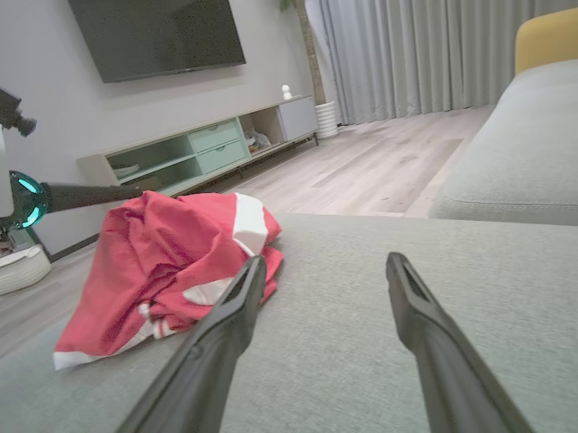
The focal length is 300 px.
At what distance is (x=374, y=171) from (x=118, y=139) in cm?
171.5

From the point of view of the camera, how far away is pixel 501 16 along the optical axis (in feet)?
8.597

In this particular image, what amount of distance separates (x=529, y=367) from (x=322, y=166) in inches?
88.07

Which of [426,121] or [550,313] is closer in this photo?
[550,313]

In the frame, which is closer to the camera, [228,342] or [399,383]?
[228,342]

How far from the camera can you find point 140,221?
0.324m

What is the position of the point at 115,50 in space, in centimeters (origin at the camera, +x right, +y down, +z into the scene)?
(-108.7, -104.0, 204.3)

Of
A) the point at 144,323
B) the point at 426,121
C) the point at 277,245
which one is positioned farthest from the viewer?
the point at 426,121

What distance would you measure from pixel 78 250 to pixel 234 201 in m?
2.066

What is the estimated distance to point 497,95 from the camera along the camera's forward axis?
2.865 metres

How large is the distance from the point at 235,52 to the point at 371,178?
177.6 centimetres

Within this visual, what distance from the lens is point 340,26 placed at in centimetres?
357.7

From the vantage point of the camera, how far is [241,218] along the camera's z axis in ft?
1.135

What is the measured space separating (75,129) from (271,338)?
7.417ft

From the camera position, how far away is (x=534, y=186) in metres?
0.407

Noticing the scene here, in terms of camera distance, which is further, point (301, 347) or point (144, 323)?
point (144, 323)

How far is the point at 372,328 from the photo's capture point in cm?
20.3

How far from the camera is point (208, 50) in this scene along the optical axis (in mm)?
2506

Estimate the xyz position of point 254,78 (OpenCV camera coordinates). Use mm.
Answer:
(-311, -1298, 2959)

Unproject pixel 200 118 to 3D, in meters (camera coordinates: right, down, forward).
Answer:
(-0.715, -0.792, 2.583)

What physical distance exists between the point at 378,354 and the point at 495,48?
363.7 cm

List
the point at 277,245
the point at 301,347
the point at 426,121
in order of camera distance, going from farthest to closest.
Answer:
1. the point at 426,121
2. the point at 277,245
3. the point at 301,347

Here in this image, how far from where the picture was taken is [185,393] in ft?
0.200
